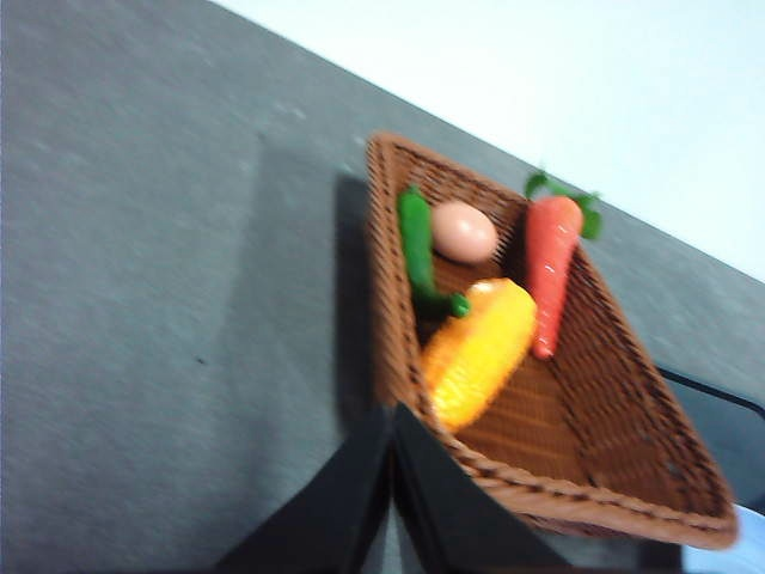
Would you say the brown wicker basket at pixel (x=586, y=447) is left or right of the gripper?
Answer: Right.
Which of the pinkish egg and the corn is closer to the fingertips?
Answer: The corn.
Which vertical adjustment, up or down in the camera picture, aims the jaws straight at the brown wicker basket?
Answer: Down.
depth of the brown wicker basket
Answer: ~33.1cm.
